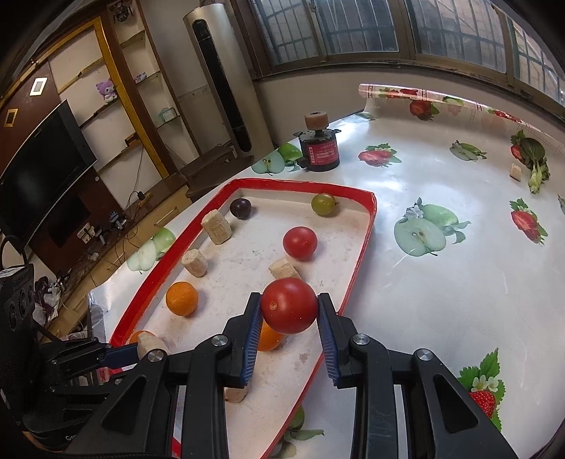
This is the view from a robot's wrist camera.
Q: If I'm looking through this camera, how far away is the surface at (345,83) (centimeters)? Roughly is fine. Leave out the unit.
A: 113
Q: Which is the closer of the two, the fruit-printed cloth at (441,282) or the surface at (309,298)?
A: surface at (309,298)
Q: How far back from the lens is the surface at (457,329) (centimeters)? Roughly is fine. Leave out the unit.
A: 13
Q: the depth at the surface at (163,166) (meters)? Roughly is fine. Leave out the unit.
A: 1.67
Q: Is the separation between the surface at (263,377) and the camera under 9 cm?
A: nope
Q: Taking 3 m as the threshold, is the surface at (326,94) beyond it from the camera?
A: nope
